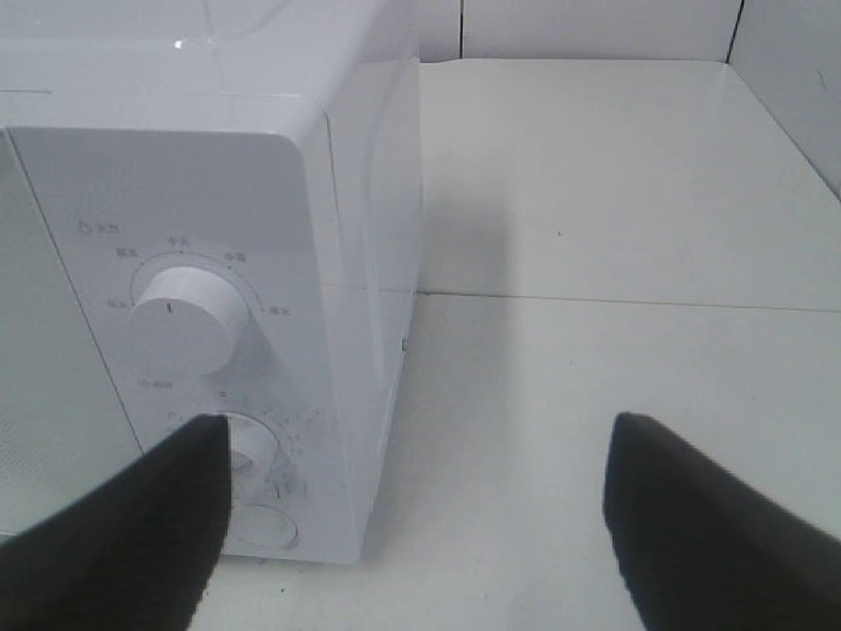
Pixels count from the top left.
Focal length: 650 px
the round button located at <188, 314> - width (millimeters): 34
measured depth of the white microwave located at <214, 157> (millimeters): 203
